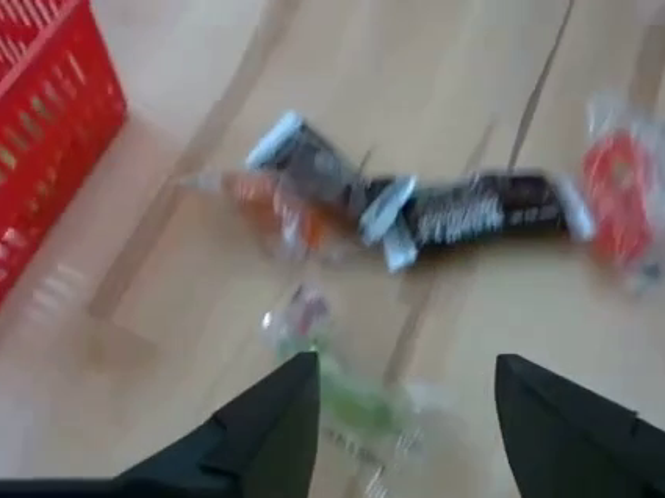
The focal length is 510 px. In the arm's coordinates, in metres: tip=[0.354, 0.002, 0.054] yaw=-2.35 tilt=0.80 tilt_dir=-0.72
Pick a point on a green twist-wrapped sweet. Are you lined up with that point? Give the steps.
Green twist-wrapped sweet: pixel (357, 411)
Going straight down, the gripper lands at: (407, 425)
Error right in the image ≈ -0.016 m
Error up in the image ≈ 0.005 m
Image right, in the arm's axes = (cos(yaw), sin(yaw)) = (cos(-2.35), sin(-2.35)) = (-0.703, -0.711)
Image up, in the arm's axes = (-sin(yaw), cos(yaw)) = (0.711, -0.703)
Move = error right · image right + error up · image up = -0.016 · (-0.703, -0.711) + 0.005 · (0.711, -0.703) = (0.015, 0.008) m
Target = tip + move = (0.354, 0.002) + (0.015, 0.008) = (0.369, 0.010) m
Length of the move = √(0.015² + 0.008²) = 0.017 m
Lined up (within 0.02 m)? 0.017 < 0.02, so yes
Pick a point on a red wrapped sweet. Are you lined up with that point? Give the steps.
Red wrapped sweet: pixel (628, 185)
Going straight down, the gripper lands at: (407, 425)
Error right in the image ≈ 0.079 m
Error up in the image ≈ 0.077 m
Image right, in the arm's axes = (cos(yaw), sin(yaw)) = (cos(-2.35), sin(-2.35)) = (-0.703, -0.711)
Image up, in the arm's axes = (-sin(yaw), cos(yaw)) = (0.711, -0.703)
Move = error right · image right + error up · image up = 0.079 · (-0.703, -0.711) + 0.077 · (0.711, -0.703) = (-0.001, -0.110) m
Target = tip + move = (0.354, 0.002) + (-0.001, -0.110) = (0.353, -0.108) m
Length of the move = √((-0.001)² + (-0.110)²) = 0.110 m
Lined up (within 0.02 m)? 0.110 ≥ 0.02, so no
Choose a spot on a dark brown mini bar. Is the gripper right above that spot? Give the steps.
Dark brown mini bar: pixel (485, 204)
Going straight down, the gripper lands at: (407, 425)
Error right in the image ≈ 0.029 m
Error up in the image ≈ 0.070 m
Image right, in the arm's axes = (cos(yaw), sin(yaw)) = (cos(-2.35), sin(-2.35)) = (-0.703, -0.711)
Image up, in the arm's axes = (-sin(yaw), cos(yaw)) = (0.711, -0.703)
Move = error right · image right + error up · image up = 0.029 · (-0.703, -0.711) + 0.070 · (0.711, -0.703) = (0.029, -0.070) m
Target = tip + move = (0.354, 0.002) + (0.029, -0.070) = (0.383, -0.068) m
Length of the move = √(0.029² + (-0.070)²) = 0.076 m
Lined up (within 0.02 m)? 0.076 ≥ 0.02, so no
